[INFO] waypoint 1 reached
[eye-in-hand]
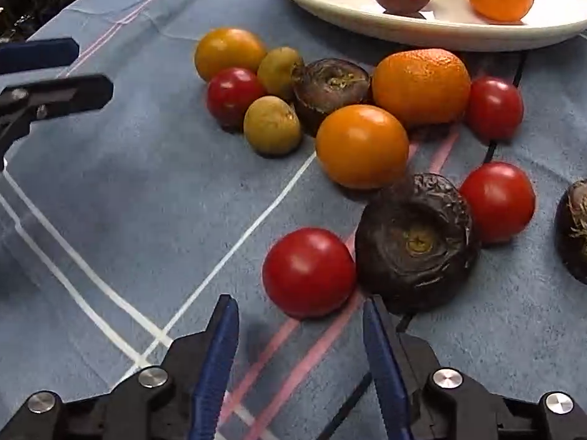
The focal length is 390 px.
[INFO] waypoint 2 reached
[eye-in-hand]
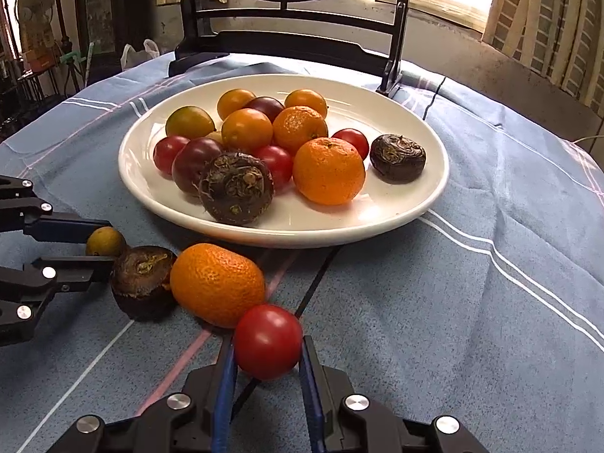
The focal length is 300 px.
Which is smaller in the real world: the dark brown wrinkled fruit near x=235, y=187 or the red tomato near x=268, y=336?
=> The red tomato
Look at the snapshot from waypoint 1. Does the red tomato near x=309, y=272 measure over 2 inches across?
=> No
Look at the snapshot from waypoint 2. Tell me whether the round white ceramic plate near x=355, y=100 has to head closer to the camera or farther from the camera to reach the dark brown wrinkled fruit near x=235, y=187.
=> Closer
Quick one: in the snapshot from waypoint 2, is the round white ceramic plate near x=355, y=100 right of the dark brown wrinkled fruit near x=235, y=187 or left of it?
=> Right
